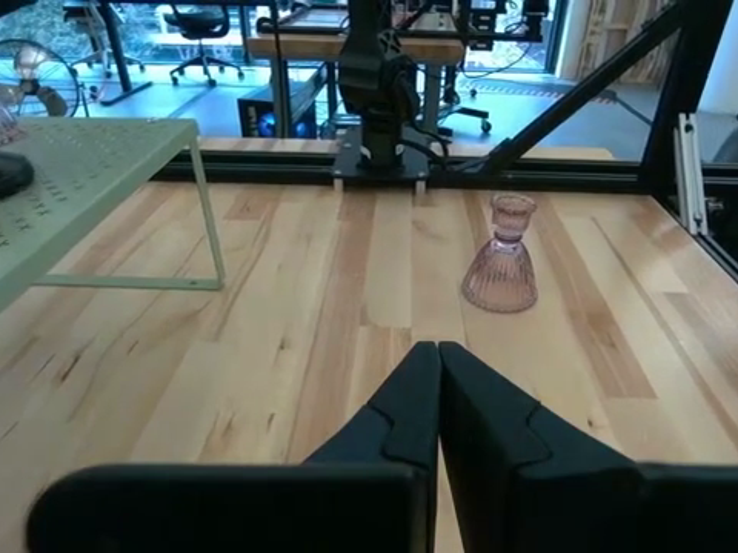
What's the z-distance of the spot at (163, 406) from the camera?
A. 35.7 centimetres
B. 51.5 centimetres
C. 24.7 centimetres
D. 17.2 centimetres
A.
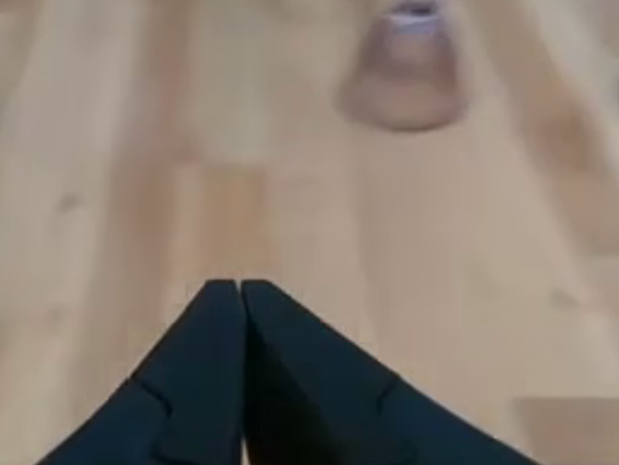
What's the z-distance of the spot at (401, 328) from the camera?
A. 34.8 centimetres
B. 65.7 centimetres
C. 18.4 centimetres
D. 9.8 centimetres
A.
